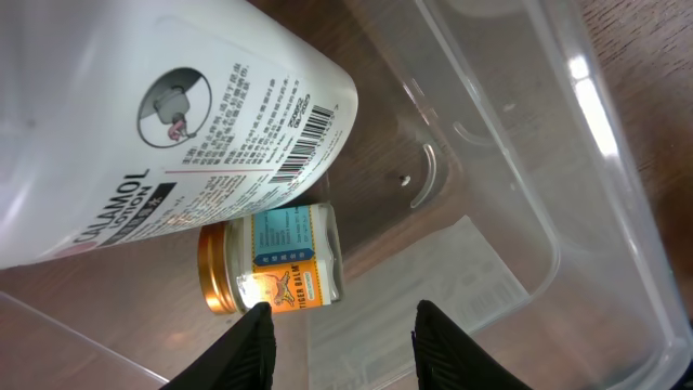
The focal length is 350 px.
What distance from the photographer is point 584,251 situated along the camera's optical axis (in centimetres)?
19.4

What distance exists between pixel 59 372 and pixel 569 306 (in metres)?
0.300

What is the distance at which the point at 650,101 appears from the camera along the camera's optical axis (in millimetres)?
156

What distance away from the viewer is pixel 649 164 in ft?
0.562

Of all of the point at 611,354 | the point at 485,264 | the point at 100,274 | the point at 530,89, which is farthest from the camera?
the point at 611,354

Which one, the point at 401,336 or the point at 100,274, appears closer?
the point at 401,336

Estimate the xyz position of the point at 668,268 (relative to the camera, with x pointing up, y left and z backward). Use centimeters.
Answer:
(-4.3, -19.0, -20.6)

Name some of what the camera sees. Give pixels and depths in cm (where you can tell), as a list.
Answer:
- small round jar (275, 270): 12.5 cm
- big smooth white plastic bottle (162, 108)

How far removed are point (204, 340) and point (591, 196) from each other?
0.221 metres

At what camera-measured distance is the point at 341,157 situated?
0.502 ft

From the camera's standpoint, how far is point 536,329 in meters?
0.220

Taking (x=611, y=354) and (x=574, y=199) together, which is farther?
(x=611, y=354)

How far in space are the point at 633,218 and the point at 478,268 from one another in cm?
12.1

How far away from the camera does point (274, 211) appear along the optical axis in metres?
0.130

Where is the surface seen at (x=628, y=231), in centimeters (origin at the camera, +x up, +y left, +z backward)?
(-1.9, -15.4, -19.0)

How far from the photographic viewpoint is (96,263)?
0.166 metres

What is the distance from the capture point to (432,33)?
13.4 centimetres
